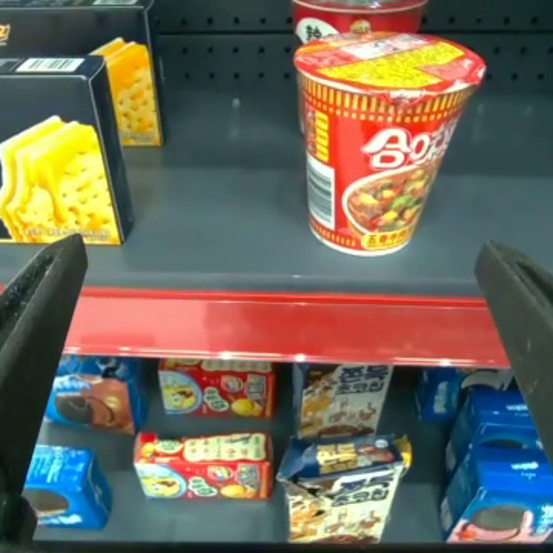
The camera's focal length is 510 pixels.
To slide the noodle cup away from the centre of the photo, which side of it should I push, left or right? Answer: left
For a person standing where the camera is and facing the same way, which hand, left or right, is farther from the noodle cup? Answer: left
